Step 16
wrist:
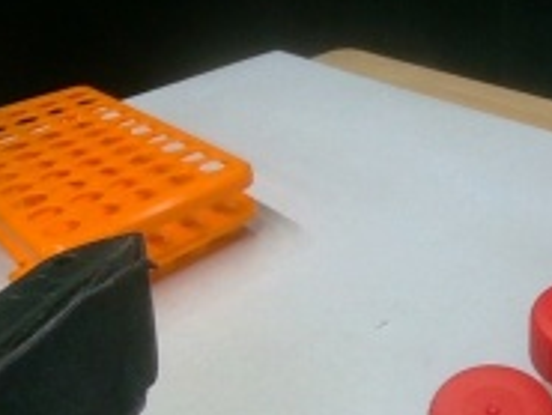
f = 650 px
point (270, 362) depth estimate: 12.1 inches
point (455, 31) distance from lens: 66.7 inches
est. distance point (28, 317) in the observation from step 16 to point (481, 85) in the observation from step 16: 24.2 inches
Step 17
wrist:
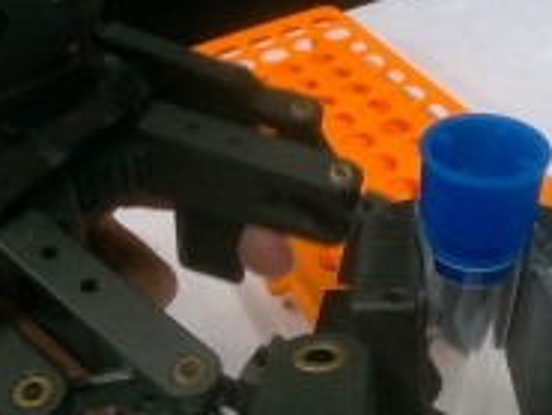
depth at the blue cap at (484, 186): 2.9 inches
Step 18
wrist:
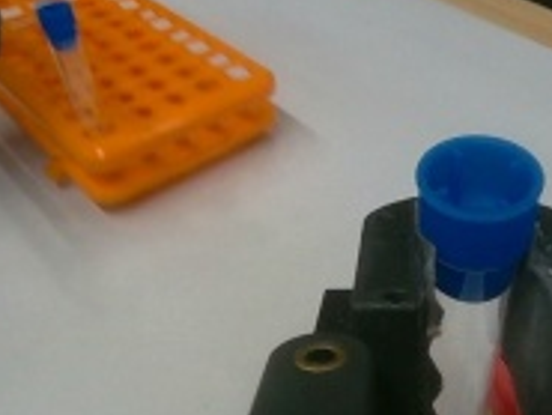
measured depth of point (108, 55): 17.5 inches
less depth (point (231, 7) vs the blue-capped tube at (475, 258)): the blue-capped tube at (475, 258)
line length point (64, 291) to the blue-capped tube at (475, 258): 12.2 inches
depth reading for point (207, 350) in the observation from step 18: 12.2 inches
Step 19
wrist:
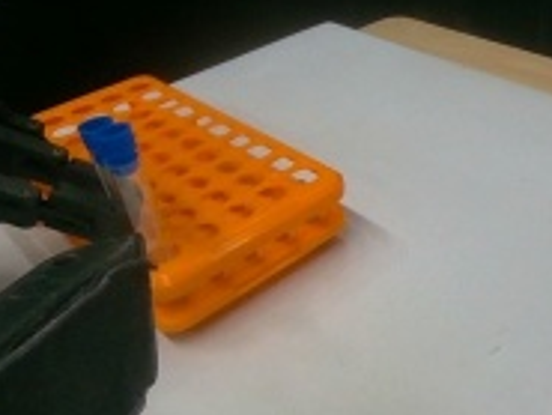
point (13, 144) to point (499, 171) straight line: 11.2 inches
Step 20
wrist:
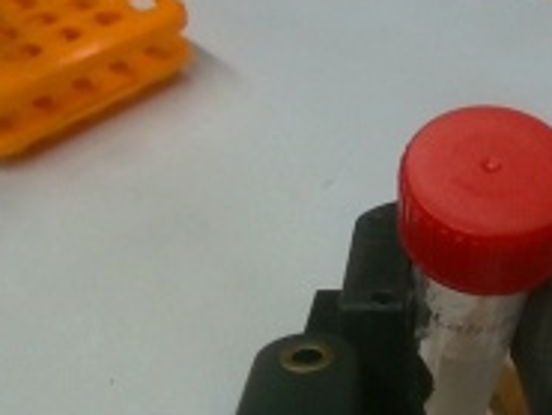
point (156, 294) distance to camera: 11.3 inches
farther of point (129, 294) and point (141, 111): point (141, 111)
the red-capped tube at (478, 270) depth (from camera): 2.9 inches
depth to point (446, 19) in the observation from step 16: 66.3 inches
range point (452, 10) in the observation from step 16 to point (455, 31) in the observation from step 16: 2.1 inches
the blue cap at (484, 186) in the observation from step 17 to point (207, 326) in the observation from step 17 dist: 10.3 inches
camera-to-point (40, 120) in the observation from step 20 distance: 13.7 inches
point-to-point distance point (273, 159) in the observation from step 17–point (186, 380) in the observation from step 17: 2.2 inches
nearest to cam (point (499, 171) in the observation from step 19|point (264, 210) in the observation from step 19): point (264, 210) in the observation from step 19
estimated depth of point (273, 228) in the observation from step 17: 6.2 inches
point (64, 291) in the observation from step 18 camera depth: 13.8 inches
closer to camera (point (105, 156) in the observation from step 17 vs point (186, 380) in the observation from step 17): point (186, 380) in the observation from step 17
